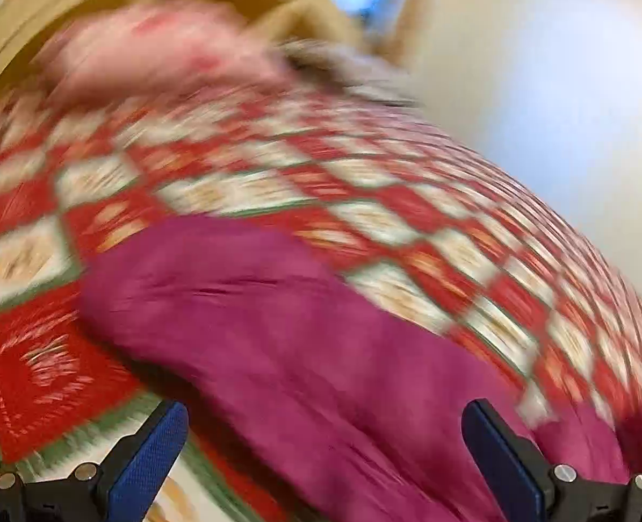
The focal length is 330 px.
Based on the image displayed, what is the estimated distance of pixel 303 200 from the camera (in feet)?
1.158

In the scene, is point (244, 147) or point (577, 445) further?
point (244, 147)

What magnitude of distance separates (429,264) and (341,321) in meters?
0.179

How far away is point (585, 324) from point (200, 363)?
0.516 m

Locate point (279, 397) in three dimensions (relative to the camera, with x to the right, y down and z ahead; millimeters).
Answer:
(-21, 67, 154)

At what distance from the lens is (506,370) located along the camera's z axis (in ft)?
0.832

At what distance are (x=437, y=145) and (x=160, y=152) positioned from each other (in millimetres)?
809

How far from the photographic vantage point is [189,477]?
0.116 metres

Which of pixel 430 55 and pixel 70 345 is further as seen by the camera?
pixel 430 55

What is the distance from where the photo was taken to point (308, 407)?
0.514ft

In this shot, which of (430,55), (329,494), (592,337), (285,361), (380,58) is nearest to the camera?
(329,494)

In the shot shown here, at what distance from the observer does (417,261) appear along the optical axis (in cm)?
33.9

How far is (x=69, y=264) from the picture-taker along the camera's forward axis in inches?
7.05

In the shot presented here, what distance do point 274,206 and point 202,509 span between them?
0.881 feet

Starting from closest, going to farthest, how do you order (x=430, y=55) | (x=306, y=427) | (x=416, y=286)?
(x=306, y=427), (x=416, y=286), (x=430, y=55)

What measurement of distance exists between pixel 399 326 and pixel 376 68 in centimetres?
127.8

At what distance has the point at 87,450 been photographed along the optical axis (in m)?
0.101

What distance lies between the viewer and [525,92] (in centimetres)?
151.0

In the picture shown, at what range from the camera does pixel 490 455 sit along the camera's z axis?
75 mm

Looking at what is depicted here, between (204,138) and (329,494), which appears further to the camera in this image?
(204,138)

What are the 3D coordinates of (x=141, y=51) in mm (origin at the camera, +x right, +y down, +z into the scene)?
(-300, -369, 420)

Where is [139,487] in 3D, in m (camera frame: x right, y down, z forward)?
(-0.048, 0.057, 0.062)

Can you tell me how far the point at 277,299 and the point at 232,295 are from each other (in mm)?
28
